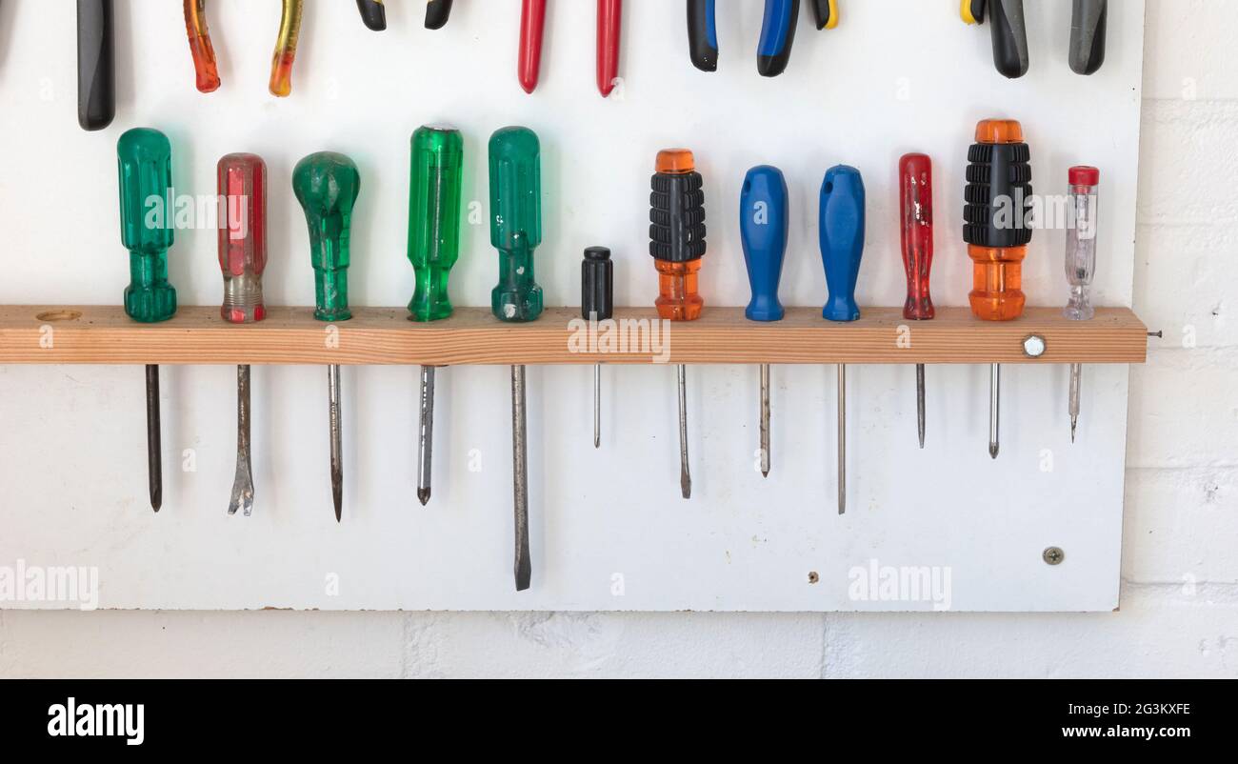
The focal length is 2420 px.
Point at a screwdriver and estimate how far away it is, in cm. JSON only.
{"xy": [515, 291], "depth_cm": 136.7}
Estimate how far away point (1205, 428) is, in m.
1.442
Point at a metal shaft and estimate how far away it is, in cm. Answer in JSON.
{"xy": [519, 475], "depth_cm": 141.3}
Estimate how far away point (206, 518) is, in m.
1.446
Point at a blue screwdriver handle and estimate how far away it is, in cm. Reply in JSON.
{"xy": [764, 238], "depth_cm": 136.3}
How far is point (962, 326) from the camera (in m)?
1.351
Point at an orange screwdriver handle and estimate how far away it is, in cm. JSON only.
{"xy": [998, 218], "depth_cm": 134.7}
